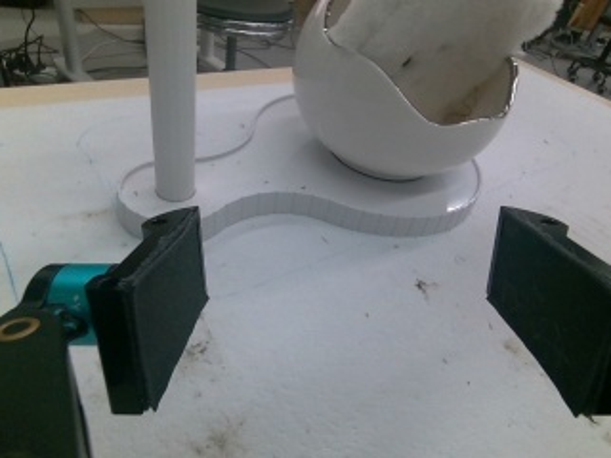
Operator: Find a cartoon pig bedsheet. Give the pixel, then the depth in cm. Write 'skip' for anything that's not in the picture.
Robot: skip
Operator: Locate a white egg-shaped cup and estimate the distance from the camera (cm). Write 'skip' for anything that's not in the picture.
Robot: 398,115, 21.1 cm
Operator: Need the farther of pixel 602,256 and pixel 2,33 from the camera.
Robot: pixel 2,33
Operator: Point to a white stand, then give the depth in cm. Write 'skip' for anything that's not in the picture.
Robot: 308,205, 24.6 cm
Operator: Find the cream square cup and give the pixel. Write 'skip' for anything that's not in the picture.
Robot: skip
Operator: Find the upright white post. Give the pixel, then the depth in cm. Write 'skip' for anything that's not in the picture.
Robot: 172,94, 18.3 cm
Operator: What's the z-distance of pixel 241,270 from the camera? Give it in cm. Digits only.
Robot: 20.7
